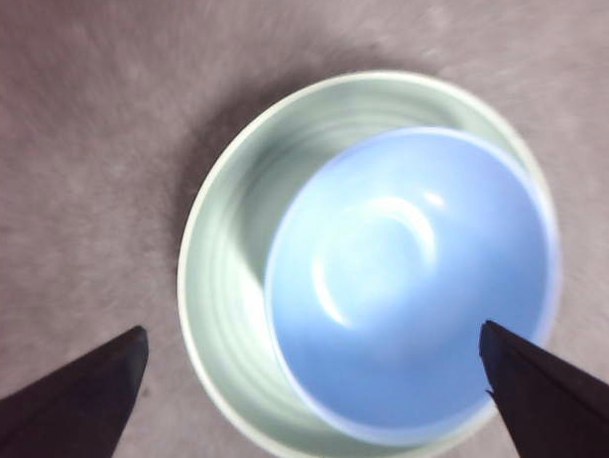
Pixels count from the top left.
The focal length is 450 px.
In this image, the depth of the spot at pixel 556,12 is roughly 0.257 meters.
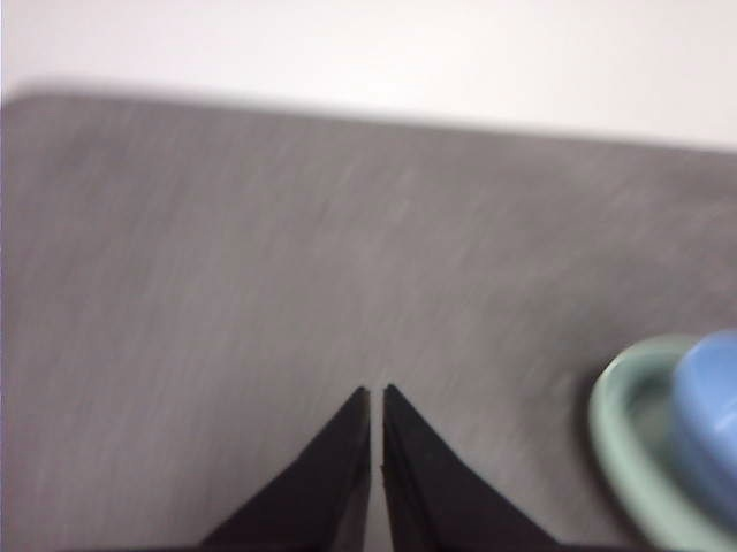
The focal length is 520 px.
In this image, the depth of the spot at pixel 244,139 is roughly 0.576 meters.
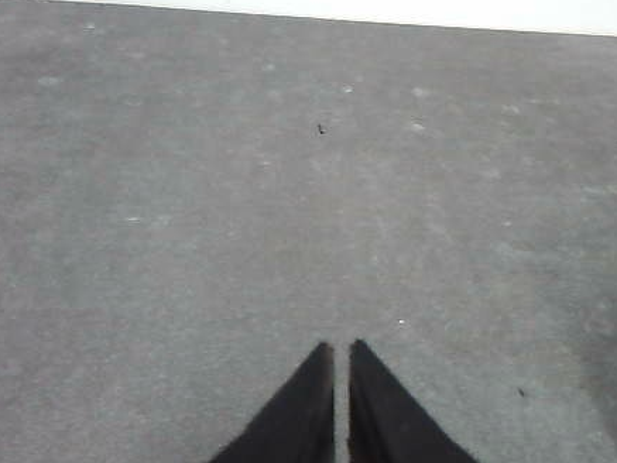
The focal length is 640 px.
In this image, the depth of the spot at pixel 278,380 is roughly 0.274 meters.
